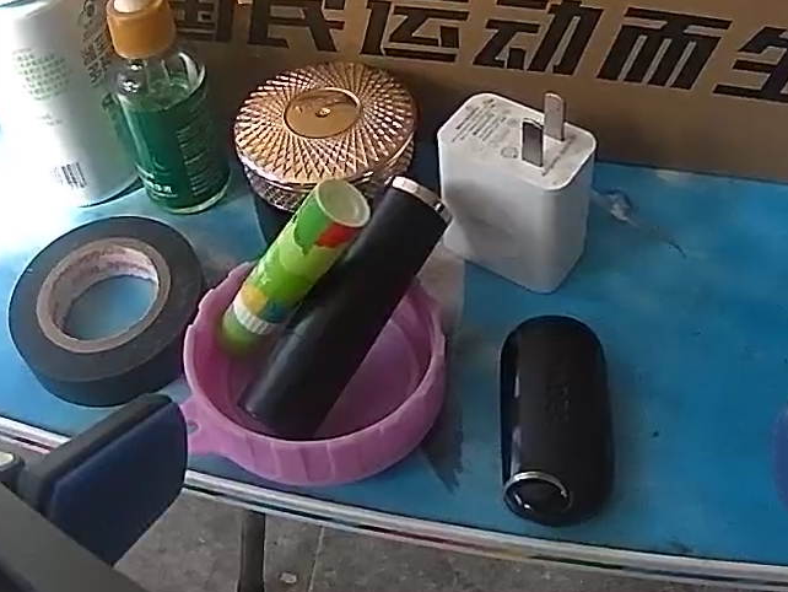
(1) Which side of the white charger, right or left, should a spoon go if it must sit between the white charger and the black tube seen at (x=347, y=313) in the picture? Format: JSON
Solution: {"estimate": "left"}
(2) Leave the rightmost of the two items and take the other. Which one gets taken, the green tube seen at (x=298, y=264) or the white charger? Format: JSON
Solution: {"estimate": "the green tube"}
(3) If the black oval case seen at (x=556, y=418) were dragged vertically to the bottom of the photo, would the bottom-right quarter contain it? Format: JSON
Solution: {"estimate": "yes"}
